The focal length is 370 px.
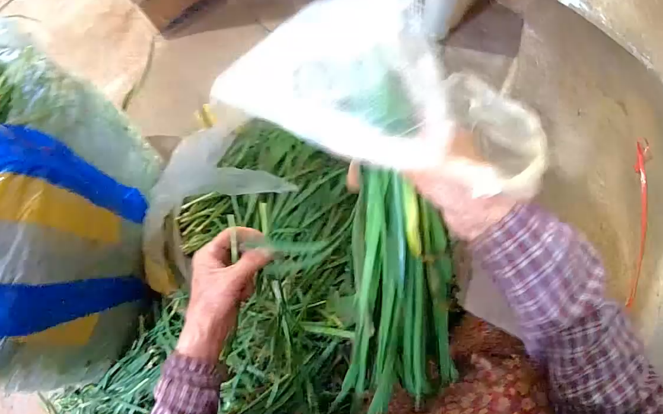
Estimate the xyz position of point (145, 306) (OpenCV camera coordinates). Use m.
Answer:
(-0.330, 0.174, 0.576)

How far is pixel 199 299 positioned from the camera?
33.9cm

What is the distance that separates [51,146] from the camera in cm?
31.9

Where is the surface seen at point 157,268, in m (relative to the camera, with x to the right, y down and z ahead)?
(-0.301, 0.103, 0.579)

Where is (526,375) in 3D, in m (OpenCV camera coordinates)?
(0.182, 0.139, 0.266)

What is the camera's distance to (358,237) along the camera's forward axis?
0.805 ft

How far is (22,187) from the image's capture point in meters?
0.276

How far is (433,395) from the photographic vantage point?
31.4 centimetres

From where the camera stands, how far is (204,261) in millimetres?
363

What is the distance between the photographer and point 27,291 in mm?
286

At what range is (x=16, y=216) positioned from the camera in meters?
0.270

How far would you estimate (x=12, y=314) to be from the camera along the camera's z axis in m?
0.268
